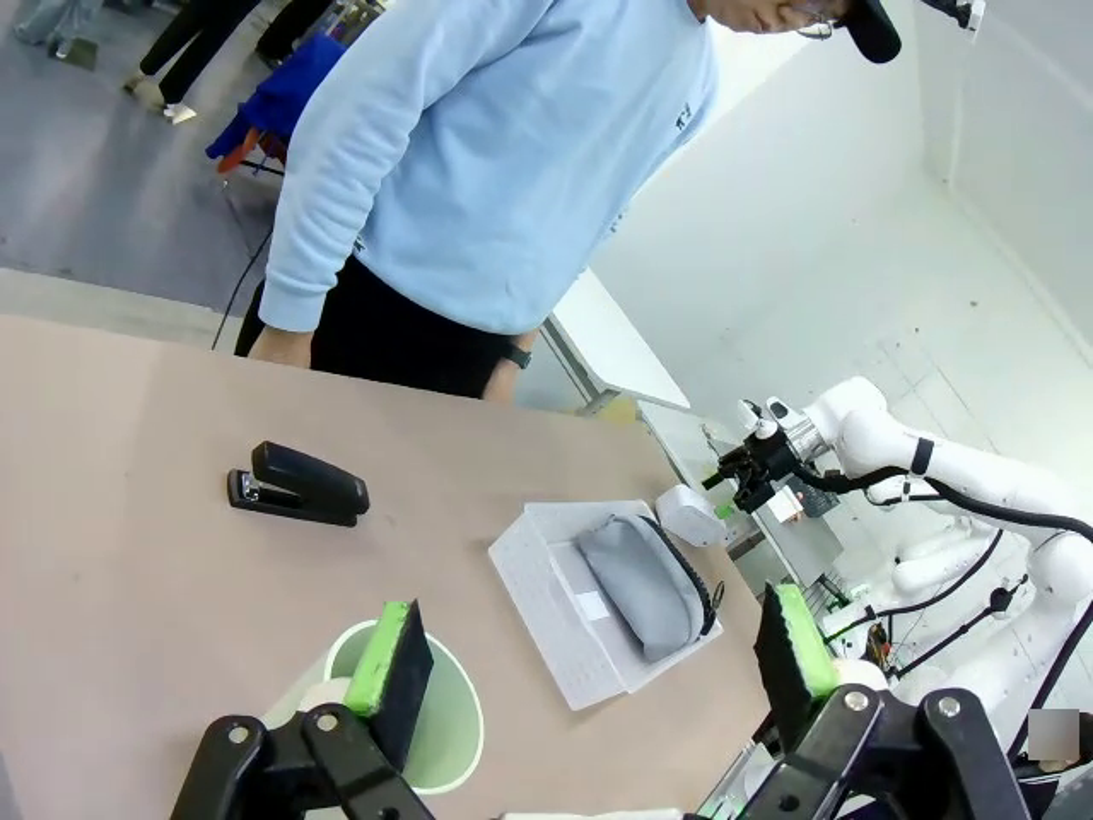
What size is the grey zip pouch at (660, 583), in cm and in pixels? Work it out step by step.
Real size ≈ 17.8 cm
Opposite edges: (618, 516), (695, 639)
Size in the image = √((695 - 618)² + (639 - 516)²) = 145 px
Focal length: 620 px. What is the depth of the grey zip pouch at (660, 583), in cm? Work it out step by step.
Distance from the camera = focal length · real size / size in the image = 620 · 17.8 / 145 = 76.1 cm
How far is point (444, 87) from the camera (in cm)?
53.0
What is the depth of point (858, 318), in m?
3.069
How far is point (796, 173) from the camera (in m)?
2.648
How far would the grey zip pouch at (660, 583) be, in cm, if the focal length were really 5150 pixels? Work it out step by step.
Distance from the camera = focal length · real size / size in the image = 5150 · 17.8 / 145 = 632.2 cm
